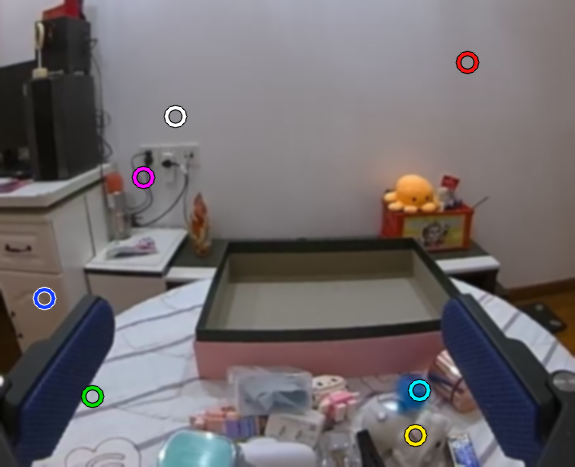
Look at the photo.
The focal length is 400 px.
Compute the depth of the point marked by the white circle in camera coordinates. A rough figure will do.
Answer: 1.5 m, roughly.
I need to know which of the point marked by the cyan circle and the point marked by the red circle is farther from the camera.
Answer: The point marked by the red circle lies farther out.
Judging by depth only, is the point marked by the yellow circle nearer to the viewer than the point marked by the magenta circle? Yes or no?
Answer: Yes
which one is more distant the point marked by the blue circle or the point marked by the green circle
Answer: The point marked by the blue circle is farther.
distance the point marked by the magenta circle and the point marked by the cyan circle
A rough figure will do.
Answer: Best guess: 1.5 m.
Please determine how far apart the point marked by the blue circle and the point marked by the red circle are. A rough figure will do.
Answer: Approximately 1.8 m.
